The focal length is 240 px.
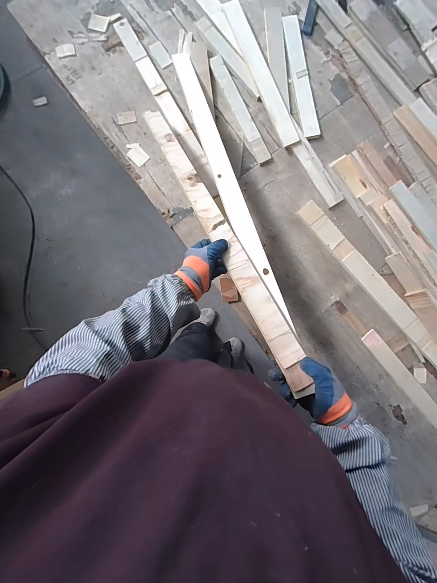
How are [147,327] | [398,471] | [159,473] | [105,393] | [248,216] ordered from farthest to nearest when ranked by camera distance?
[398,471], [248,216], [147,327], [105,393], [159,473]

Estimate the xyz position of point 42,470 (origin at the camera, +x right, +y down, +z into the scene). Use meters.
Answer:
(-0.097, 0.098, 0.134)

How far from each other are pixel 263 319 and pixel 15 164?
1.650 m

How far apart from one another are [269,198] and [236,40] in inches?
18.40

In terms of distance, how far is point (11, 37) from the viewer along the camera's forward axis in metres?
1.309

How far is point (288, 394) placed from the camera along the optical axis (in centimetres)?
43.1

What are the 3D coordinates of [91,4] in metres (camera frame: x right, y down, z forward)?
(-0.369, -0.834, 0.708)

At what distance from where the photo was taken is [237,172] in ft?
2.369

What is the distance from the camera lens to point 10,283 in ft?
4.336

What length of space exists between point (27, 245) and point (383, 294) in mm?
1665

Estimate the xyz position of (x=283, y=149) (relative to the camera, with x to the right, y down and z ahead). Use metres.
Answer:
(0.194, -0.425, 0.727)

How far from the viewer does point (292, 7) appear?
743 mm

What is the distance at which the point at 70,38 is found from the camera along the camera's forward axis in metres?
0.702

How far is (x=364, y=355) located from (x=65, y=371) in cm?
75.0

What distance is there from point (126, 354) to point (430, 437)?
910 mm

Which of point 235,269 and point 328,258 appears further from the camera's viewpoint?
point 328,258

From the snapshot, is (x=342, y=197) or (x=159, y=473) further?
(x=342, y=197)

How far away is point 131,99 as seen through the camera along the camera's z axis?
71.0cm

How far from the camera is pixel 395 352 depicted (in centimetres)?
72.0

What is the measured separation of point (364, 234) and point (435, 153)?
322mm

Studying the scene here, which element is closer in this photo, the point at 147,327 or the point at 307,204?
the point at 147,327

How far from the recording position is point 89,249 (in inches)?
52.16

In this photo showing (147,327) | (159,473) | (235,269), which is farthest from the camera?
(235,269)
